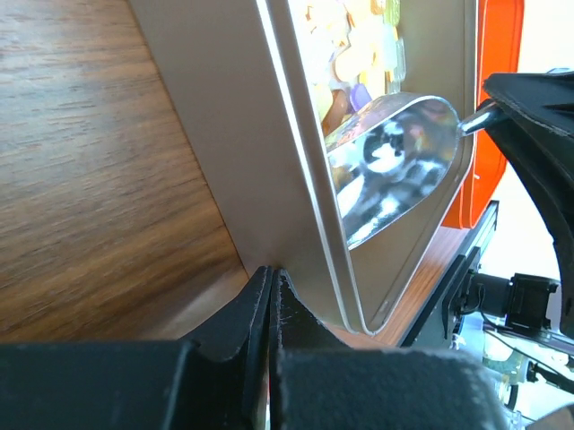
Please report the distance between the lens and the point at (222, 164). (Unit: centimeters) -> Depth: 13 cm.
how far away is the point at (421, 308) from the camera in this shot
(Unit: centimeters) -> The point at (421, 308) sits about 43 cm away.
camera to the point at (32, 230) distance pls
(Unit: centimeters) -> It's about 10 cm away.
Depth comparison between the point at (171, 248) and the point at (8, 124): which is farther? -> The point at (171, 248) is further away.
